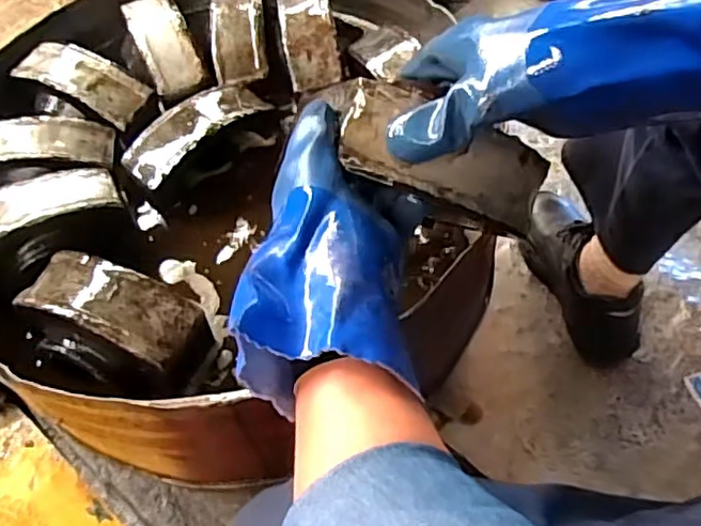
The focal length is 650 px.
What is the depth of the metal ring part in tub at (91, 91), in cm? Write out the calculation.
Opposite edges: (29, 53), (141, 108)
Actual span across the view ≈ 13.8 cm
Span in the image = sqrt((141 - 29)^2 + (108 - 53)^2) = 125 px
Depth = focal length * actual span / span in the image = 650 * 13.8 / 125 = 71.8 cm
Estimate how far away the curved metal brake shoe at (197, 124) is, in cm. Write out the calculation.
Opposite edges: (128, 173), (248, 89)
Actual span across the view ≈ 15.1 cm
Span in the image = sqrt((248 - 128)^2 + (173 - 89)^2) = 146 px
Depth = focal length * actual span / span in the image = 650 * 15.1 / 146 = 67.2 cm
